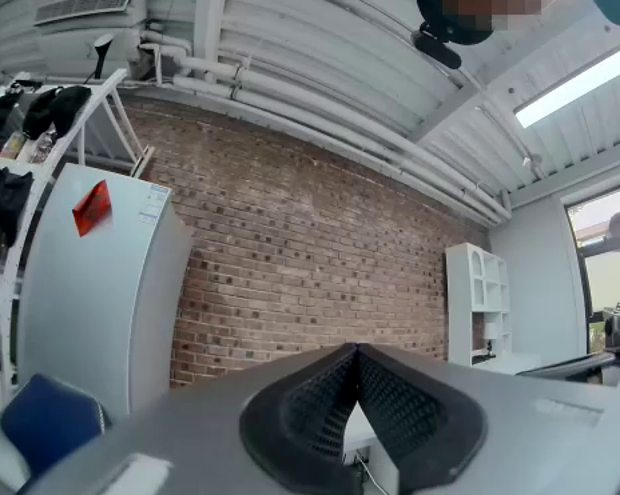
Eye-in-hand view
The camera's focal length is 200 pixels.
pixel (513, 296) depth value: 61.9 in
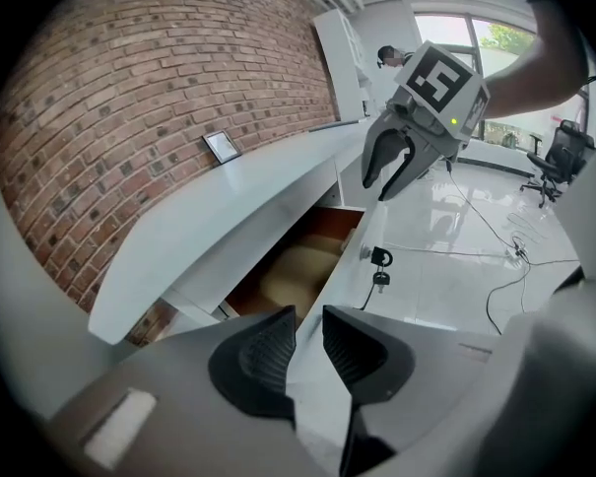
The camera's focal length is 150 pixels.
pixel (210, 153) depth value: 20.4 in
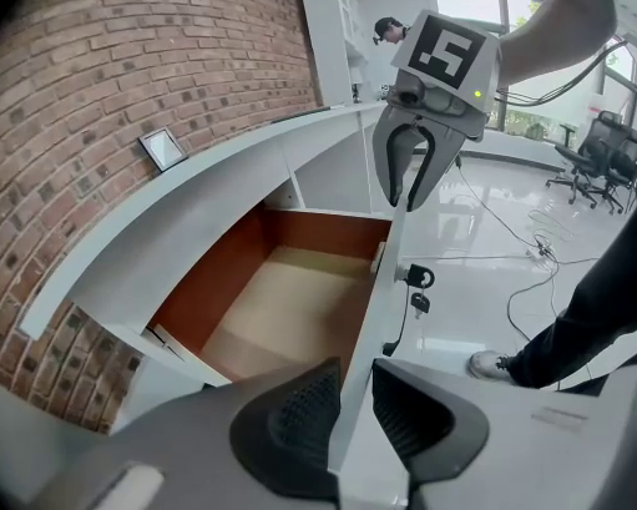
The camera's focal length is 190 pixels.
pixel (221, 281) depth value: 12.4 in
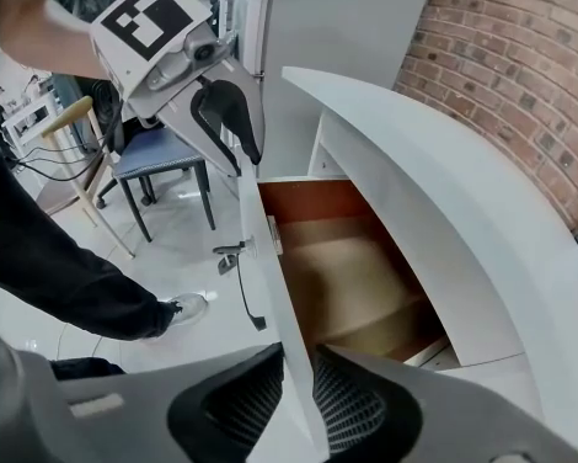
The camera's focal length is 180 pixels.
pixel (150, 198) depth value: 39.0 in
